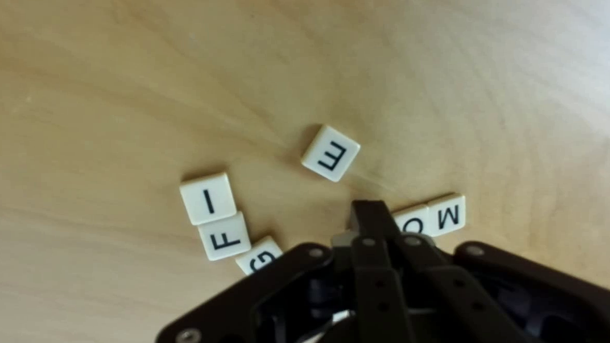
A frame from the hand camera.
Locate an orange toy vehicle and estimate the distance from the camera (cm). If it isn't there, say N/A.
N/A
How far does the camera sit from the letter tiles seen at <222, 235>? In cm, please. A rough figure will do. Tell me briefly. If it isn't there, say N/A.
Around 15 cm.
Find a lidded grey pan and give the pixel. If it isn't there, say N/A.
N/A
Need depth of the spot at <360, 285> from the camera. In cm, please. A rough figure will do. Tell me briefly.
10 cm or so.
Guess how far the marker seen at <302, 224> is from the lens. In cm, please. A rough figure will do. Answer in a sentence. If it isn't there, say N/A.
N/A
